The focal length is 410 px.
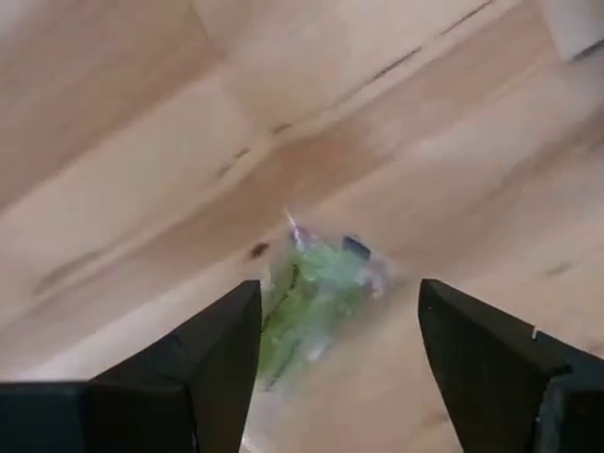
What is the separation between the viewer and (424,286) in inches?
4.04

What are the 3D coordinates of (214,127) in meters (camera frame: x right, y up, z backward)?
(-0.023, 0.026, -0.106)

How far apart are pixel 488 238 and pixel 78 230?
11.7 cm

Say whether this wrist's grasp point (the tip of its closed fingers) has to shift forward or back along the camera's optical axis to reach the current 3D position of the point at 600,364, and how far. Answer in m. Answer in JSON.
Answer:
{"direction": "back", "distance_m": 0.047}

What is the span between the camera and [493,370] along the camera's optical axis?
0.07m

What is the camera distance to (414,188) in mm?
112

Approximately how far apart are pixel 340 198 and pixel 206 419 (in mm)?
67

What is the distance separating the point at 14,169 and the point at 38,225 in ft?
0.05

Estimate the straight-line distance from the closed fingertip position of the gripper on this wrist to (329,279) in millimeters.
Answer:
12

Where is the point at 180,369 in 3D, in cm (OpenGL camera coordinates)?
(-1.8, -2.1, -6.1)

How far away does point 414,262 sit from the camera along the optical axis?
0.390ft

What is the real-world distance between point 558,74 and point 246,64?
0.08 metres

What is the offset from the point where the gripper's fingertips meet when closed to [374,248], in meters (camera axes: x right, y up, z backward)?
(0.009, 0.012, -0.008)

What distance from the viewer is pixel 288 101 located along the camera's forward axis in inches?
4.12

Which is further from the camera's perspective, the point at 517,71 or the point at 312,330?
the point at 312,330

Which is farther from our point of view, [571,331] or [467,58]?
[571,331]

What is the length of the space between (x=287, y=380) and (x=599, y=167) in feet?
0.36

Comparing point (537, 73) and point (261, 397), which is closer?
point (537, 73)

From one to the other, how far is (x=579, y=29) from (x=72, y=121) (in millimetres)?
131

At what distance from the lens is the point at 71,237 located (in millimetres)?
115

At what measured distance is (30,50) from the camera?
0.10m

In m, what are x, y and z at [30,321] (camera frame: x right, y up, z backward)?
(-0.081, -0.029, -0.123)

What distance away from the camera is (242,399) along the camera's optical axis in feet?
0.28

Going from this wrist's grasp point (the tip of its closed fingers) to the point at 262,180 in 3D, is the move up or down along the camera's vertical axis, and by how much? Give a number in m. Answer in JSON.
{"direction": "up", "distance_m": 0.031}

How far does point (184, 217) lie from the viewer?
4.47 inches
